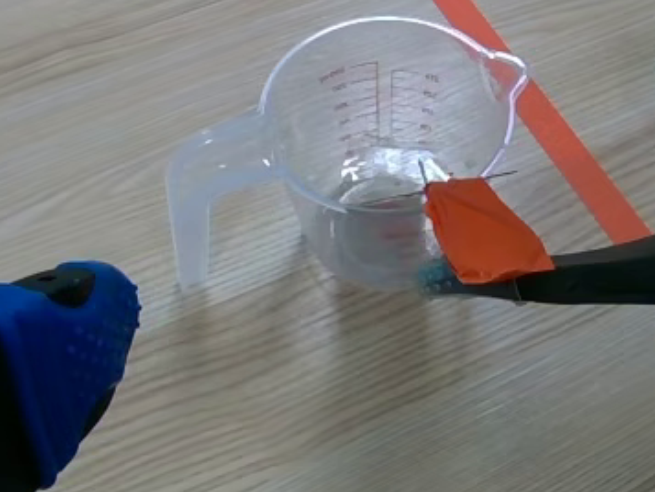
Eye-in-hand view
farther of point <421, 346> and point <611, 283>	point <421, 346>
depth difference (point <136, 349> farther than point <358, 223>)	66 millimetres
depth reading for point <613, 208>	339 millimetres
camera depth of point <567, 136>	360 millimetres
